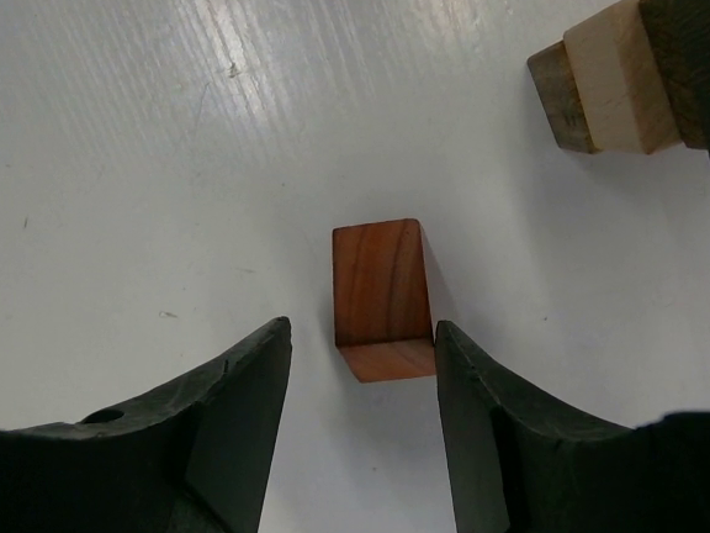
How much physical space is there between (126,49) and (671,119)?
0.153 meters

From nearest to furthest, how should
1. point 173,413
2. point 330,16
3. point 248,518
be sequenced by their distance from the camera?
point 173,413 → point 248,518 → point 330,16

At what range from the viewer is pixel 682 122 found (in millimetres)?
87

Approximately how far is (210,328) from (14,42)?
0.111 meters

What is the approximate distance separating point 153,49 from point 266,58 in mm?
36

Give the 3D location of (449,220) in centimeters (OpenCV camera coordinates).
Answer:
(3.1, -1.5, 16.0)

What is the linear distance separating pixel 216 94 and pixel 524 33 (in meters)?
0.097

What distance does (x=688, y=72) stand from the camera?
7.9 cm

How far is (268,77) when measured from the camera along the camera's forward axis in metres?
0.153

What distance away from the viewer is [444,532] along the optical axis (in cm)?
19.8

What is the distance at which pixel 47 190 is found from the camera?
0.171 metres

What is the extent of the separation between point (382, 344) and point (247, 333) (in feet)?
0.197

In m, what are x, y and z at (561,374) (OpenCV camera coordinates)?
(0.075, 0.039, 0.172)

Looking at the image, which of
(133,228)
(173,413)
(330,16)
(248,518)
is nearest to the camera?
(173,413)

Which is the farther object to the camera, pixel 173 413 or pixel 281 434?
pixel 281 434

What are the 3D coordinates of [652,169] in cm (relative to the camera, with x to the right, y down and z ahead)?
(9.5, -3.1, 14.9)

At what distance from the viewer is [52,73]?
6.27 inches

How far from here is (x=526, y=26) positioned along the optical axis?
0.462 feet

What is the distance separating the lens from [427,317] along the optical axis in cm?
14.5

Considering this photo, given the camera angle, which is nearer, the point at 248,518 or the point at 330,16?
the point at 248,518

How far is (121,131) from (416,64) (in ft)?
0.322

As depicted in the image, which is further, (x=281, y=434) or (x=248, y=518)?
(x=281, y=434)

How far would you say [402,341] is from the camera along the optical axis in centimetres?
14.3
